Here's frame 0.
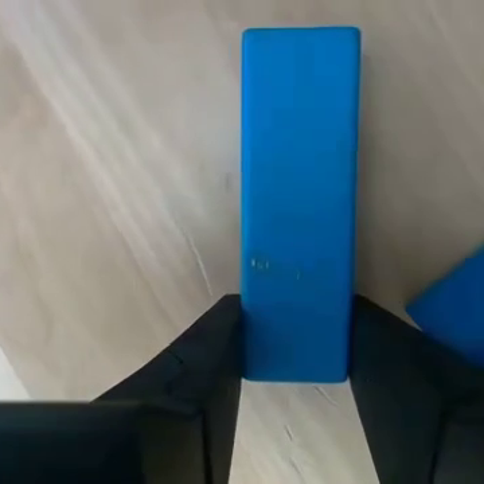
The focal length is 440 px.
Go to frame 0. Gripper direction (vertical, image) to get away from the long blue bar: down.
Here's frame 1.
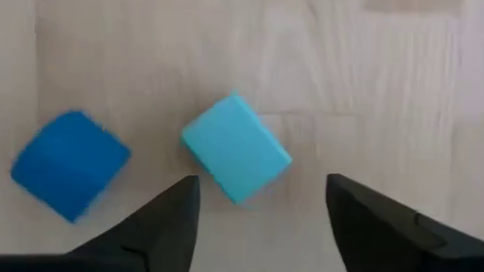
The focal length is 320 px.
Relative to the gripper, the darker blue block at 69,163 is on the left.
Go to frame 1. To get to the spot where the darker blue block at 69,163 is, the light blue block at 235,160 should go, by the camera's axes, 2.4 inches to the left, 0.0 inches down and 0.3 inches back.
